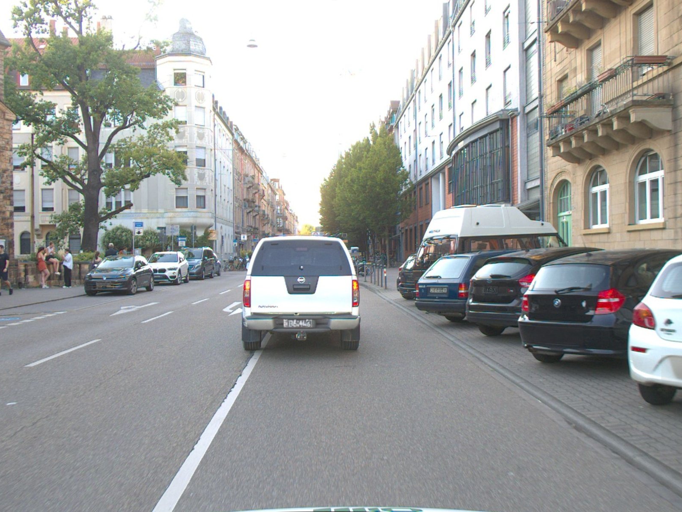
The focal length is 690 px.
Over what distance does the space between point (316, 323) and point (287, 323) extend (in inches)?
18.0

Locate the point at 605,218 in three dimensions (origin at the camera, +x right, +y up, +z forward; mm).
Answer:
(8382, 1126, 21953)

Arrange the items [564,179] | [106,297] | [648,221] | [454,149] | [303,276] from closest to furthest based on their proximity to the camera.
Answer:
[303,276]
[648,221]
[106,297]
[564,179]
[454,149]

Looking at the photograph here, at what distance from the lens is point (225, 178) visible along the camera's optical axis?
79.8m

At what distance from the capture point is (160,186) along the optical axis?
62.9 metres

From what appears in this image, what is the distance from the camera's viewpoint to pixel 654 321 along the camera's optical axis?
651 cm

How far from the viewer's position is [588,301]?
26.9 feet

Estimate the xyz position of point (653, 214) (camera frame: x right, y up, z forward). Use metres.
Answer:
(8.43, 1.07, 18.70)

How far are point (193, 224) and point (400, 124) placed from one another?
27540mm

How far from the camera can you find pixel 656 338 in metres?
6.37

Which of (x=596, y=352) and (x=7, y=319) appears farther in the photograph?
(x=7, y=319)

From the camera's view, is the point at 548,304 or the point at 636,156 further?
the point at 636,156

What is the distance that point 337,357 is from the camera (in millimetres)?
10299

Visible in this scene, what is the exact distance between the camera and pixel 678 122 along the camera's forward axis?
16.7 m

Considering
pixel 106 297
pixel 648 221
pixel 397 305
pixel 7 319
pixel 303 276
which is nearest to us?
pixel 303 276

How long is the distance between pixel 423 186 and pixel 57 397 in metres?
54.3

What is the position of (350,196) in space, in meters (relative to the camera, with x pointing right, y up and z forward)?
(0.80, 4.87, 58.63)

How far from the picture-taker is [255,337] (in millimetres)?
10374

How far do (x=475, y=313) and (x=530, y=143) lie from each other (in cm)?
2103

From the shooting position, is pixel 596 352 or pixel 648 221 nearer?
pixel 596 352

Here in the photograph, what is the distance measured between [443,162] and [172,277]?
928 inches

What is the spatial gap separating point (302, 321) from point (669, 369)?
5.00 meters

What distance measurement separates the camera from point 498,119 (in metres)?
32.8
